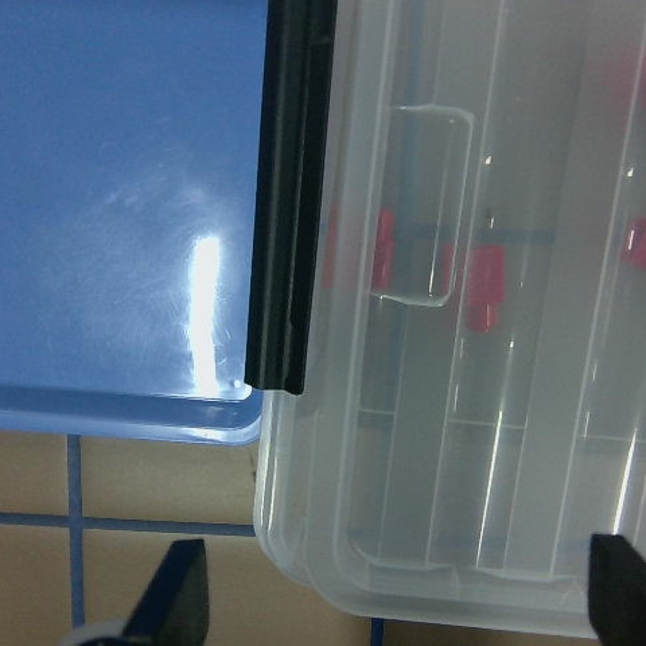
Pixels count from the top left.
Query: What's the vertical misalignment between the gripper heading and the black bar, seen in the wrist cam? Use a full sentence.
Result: Viewed through the wrist-mounted camera, the black bar is displaced vertically from the gripper's boresight by 3.8 in up.
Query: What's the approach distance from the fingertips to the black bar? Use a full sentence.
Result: Looking down the gripper's axis, the fingertips are behind the black bar by 4.3 in.
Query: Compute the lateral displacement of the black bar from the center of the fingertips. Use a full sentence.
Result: The left/right displacement of the black bar relative to the tool tip is 1.4 in left.
